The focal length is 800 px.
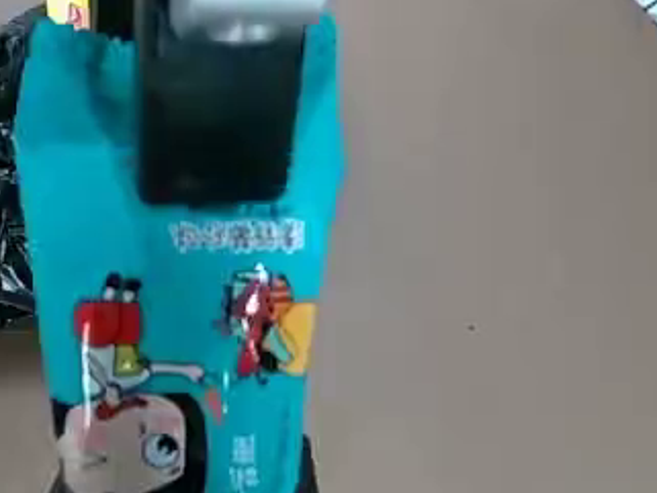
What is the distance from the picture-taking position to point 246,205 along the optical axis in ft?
0.335

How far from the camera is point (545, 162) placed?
68.0 cm

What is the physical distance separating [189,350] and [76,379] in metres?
0.016

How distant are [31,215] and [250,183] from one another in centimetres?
2.9

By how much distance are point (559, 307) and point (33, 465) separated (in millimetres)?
399

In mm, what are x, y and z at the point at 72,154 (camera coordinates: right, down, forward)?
(-33, -12, 99)

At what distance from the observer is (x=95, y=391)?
0.343 feet

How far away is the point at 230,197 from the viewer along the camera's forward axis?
10.0 centimetres

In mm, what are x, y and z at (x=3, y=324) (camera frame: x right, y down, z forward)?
(-230, 56, 544)

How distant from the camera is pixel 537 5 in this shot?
0.758m

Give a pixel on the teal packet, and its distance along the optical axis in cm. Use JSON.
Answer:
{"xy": [181, 391], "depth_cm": 10.6}

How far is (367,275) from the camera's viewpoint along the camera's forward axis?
619 millimetres

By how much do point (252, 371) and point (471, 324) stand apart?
518 mm

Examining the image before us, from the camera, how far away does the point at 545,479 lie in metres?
0.567

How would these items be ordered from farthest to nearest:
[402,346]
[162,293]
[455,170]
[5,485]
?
[455,170] > [402,346] > [5,485] > [162,293]

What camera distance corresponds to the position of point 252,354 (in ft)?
0.350

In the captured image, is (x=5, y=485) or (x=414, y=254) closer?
(x=5, y=485)

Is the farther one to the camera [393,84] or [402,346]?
[393,84]
